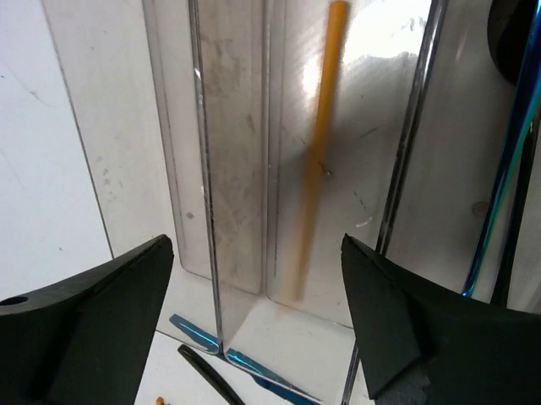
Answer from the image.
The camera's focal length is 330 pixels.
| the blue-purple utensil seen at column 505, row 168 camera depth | 145 mm |
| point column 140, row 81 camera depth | 212 mm |
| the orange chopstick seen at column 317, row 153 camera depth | 184 mm |
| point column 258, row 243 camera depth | 233 mm |
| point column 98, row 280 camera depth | 92 mm |
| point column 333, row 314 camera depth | 235 mm |
